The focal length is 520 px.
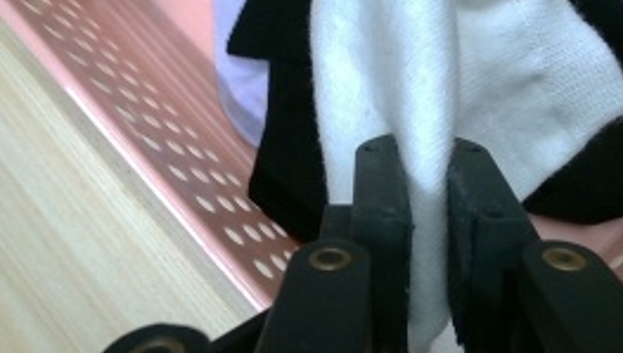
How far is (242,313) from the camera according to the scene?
0.807 feet

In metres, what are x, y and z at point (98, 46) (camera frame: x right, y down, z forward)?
(-0.090, -0.056, 0.229)

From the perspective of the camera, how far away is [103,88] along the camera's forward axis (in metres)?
0.193

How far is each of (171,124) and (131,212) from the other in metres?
0.062

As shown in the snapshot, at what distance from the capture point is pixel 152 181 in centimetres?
17.1

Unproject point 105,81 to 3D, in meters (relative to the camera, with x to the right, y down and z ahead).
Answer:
(-0.076, -0.036, 0.200)

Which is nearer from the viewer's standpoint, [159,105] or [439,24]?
[439,24]

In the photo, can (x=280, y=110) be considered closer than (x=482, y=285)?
No

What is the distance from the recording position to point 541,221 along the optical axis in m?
0.215

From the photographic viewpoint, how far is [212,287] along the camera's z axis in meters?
0.251

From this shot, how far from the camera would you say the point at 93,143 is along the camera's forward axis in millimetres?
272

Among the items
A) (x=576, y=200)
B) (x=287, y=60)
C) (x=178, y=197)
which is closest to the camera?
(x=178, y=197)

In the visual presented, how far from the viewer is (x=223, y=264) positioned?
0.163 meters

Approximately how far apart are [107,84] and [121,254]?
0.096 metres

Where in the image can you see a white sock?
(465,50)

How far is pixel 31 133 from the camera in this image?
0.919 ft

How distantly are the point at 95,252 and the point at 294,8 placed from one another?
152 millimetres

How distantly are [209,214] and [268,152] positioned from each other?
0.148 feet
